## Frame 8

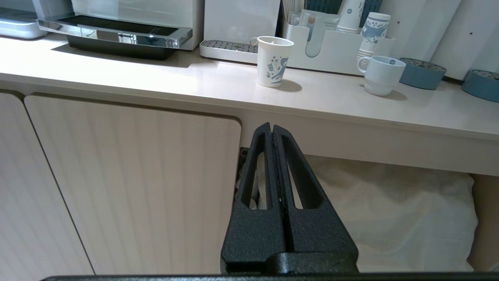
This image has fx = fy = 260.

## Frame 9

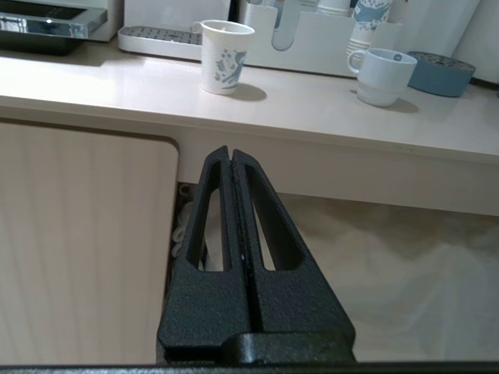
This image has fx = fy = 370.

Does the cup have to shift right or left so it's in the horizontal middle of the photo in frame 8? left
